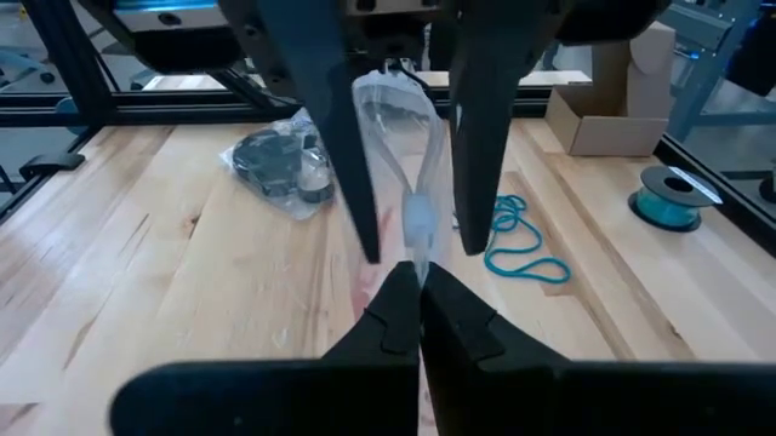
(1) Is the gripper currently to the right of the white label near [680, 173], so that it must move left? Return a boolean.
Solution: false
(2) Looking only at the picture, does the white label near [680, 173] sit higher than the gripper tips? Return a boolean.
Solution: true
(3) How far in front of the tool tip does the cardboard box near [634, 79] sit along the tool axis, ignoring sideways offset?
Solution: about 14.1 inches
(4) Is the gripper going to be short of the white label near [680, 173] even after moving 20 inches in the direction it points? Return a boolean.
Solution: false
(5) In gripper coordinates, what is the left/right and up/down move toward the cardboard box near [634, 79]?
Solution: right 10.2 inches; up 1.8 inches
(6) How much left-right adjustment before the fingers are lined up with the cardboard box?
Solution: right 10.2 inches
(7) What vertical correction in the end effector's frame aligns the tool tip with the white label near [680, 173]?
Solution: down 1.7 inches
